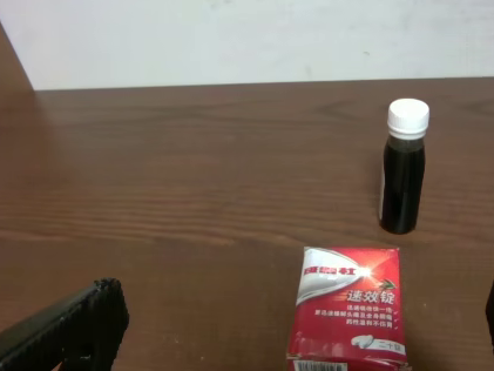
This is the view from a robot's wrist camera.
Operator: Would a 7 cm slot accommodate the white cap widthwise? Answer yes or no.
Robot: yes
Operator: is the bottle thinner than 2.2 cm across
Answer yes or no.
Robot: no
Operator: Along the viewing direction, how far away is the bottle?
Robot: 28.9 cm
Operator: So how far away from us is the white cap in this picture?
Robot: 27.4 cm
